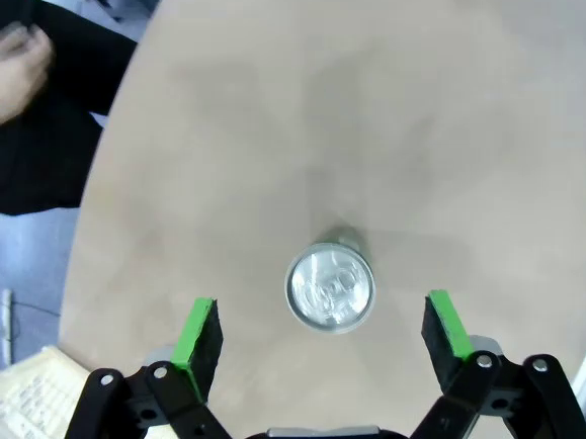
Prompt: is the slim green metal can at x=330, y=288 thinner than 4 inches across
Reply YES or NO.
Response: YES.

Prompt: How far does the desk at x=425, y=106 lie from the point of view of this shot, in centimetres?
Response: Approximately 32.8 centimetres.

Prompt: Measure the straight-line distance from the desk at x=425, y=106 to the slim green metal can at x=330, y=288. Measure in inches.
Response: Approximately 8.1 inches.

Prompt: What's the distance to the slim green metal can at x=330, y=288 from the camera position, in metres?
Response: Approximately 0.207 metres.

